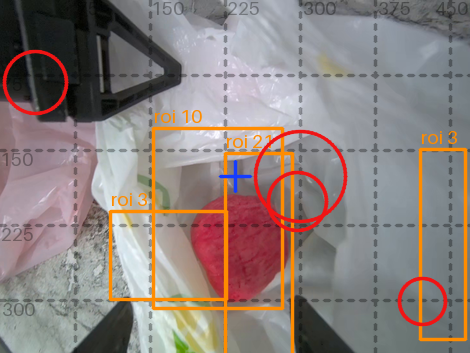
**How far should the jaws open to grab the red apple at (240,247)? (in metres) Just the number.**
0.065

